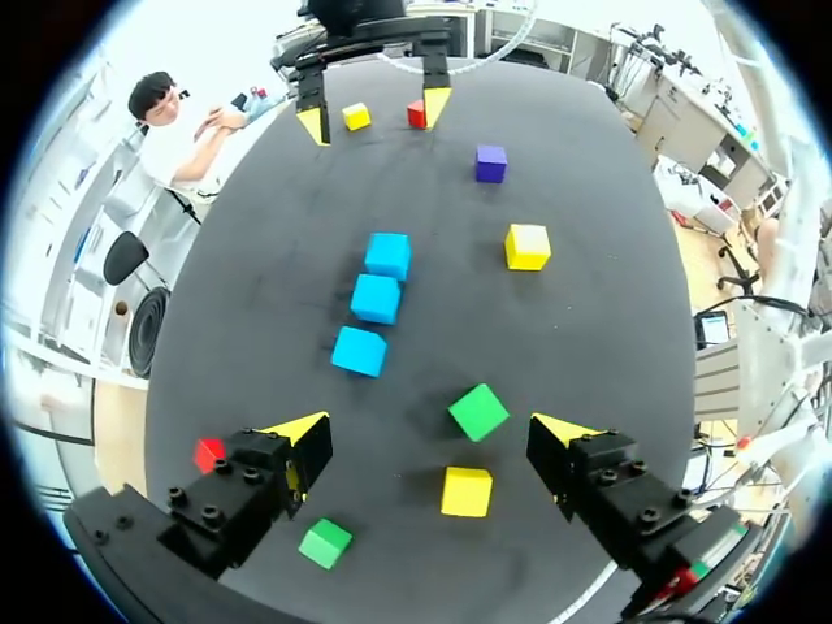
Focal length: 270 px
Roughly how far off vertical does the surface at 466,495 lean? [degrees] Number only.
89
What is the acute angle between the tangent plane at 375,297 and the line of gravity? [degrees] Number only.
89
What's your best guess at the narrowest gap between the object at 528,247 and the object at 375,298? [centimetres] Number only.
10
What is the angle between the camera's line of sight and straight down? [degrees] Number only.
20
